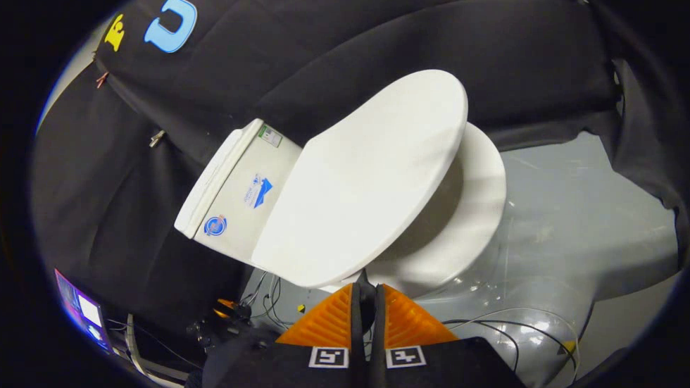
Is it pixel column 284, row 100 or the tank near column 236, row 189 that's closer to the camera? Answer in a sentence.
The tank near column 236, row 189 sits closer.
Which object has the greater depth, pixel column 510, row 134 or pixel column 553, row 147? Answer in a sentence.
That would be pixel column 510, row 134.
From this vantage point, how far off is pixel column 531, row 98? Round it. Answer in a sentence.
I'd say 17 inches.
